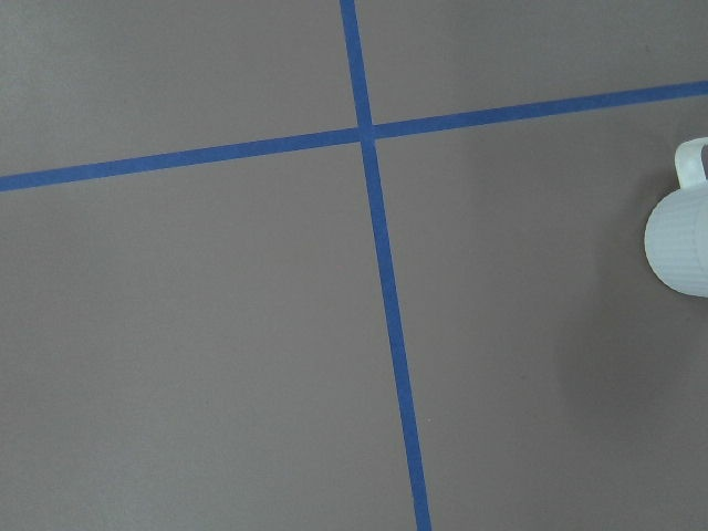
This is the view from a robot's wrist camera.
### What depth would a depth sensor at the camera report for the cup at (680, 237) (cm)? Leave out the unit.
32.8

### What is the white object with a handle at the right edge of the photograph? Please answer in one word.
Cup

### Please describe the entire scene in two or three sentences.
The photograph shows a plain grey surface divided by two blue lines that cross in the upper part of the view. At the right edge, a white cup with a handle is partly cut off by the frame. The rest of the surface is empty.

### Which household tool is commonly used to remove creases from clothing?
An iron

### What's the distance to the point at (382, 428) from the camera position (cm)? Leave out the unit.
35.8

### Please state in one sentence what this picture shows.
The picture shows a white cup, partly out of view, on a grey surface marked with crossing blue lines.

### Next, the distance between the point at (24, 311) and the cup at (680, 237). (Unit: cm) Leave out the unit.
43.6

